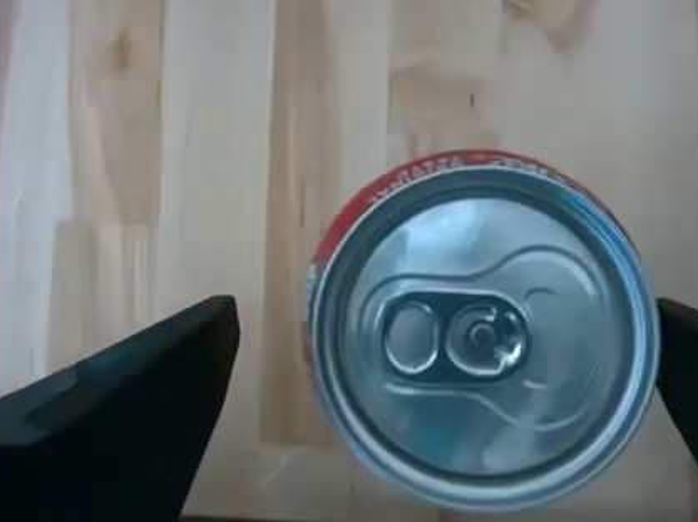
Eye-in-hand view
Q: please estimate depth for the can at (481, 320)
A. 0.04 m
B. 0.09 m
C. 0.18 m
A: B.
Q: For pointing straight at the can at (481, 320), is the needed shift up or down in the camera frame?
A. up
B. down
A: A.
